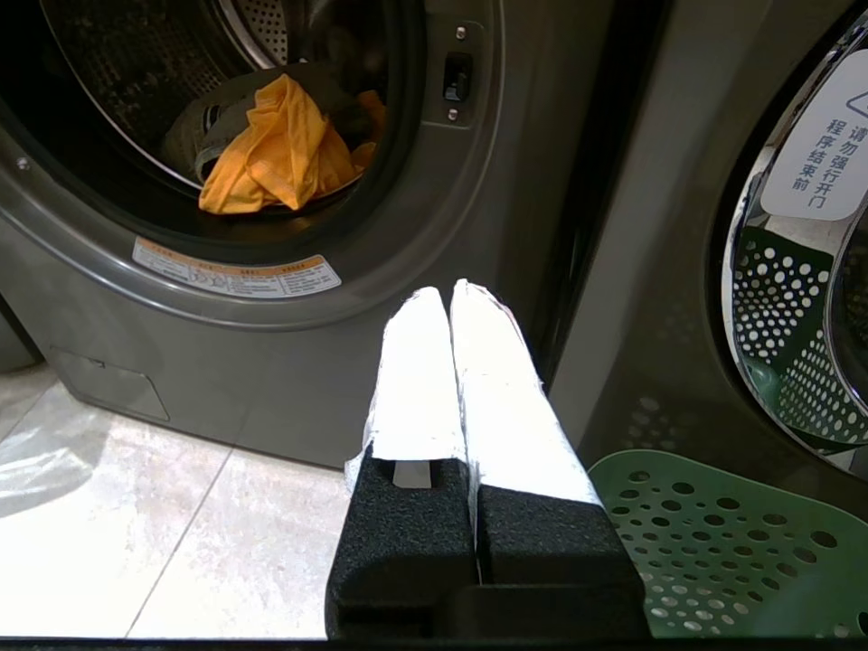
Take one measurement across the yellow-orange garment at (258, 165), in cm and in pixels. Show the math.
Actual size ≈ 17.0 cm
Endpoints: (199, 204), (328, 120)
Size in the image = √((328 - 199)² + (204 - 120)²) = 154 px
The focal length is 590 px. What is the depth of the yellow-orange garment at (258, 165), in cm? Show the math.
Distance = focal length · actual size / size in the image = 590 · 17.0 / 154 = 65.1 cm
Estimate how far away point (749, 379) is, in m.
0.48
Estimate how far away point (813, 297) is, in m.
0.41
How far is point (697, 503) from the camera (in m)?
0.55
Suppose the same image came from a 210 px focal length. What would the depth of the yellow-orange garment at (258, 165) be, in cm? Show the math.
Distance = focal length · actual size / size in the image = 210 · 17.0 / 154 = 23.2 cm
